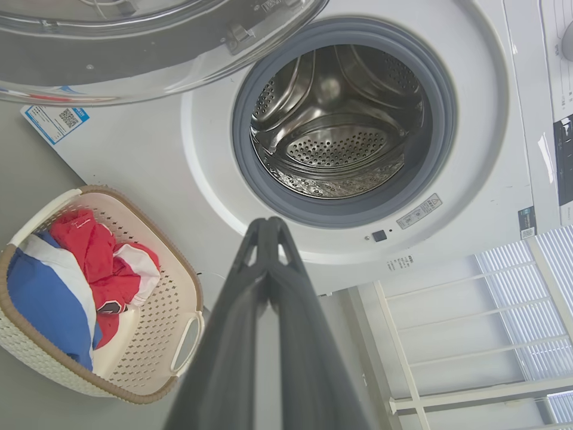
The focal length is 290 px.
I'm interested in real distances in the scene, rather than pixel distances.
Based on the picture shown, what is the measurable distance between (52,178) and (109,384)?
383 mm

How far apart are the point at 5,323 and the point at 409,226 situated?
0.586m

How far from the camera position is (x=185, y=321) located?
20.84 inches

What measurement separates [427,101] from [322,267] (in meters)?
0.350

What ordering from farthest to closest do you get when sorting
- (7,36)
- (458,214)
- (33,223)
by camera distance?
(458,214), (33,223), (7,36)

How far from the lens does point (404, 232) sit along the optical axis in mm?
539

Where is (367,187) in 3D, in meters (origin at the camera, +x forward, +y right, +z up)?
(0.544, 0.150, 0.051)

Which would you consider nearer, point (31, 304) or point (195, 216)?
point (31, 304)

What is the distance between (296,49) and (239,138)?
0.530 ft

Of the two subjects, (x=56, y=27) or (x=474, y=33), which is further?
(x=474, y=33)

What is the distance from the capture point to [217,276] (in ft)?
2.130

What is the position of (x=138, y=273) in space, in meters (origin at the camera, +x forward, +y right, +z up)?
(0.521, -0.267, -0.105)

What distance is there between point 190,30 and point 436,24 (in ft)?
1.000

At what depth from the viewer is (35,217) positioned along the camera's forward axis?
328 mm

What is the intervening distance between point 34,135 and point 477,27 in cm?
73.0

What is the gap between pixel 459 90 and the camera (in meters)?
0.398

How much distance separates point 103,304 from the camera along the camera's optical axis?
1.469 feet

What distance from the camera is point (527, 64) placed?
363 millimetres

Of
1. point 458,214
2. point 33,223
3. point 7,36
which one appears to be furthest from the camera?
point 458,214

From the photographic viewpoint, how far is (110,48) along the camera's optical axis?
25.9 cm

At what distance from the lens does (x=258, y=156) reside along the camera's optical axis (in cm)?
52.5

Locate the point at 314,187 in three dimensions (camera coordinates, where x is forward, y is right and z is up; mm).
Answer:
(563, 53, 55)

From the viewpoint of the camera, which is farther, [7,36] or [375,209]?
[375,209]
